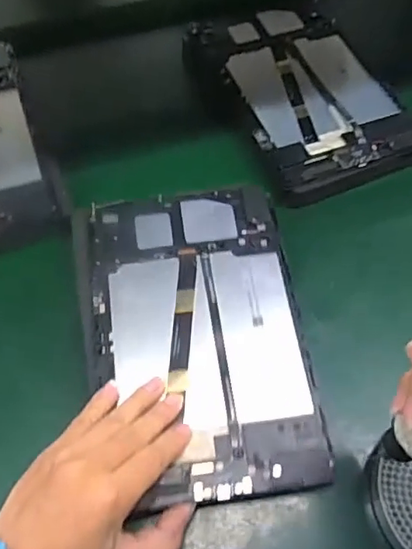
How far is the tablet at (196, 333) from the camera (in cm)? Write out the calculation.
Opposite edges: (158, 196), (234, 500)
Actual size: about 22.7 cm
Size in the image = sqrt((234 - 158)^2 + (500 - 196)^2) = 313 px
Focal length: about 540 px
Depth = focal length * actual size / size in the image = 540 * 22.7 / 313 = 39.2 cm
